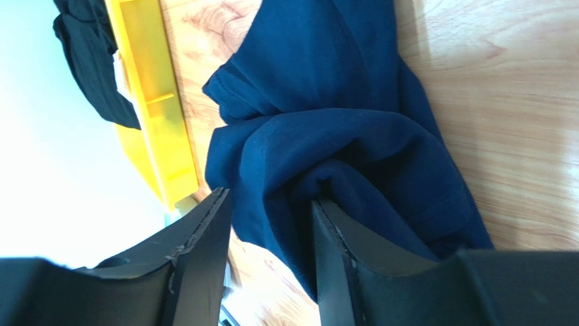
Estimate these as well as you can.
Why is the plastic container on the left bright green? It isn't green; it's yellow
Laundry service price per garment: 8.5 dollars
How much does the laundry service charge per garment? 8.5 dollars
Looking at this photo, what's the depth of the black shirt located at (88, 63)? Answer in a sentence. From where the picture was taken, the black shirt located at (88, 63) is about 51.2cm away.
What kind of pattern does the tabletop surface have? Light wood grain
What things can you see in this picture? Crumpled fabric, a bin, dark cloth, gripper fingers, a table
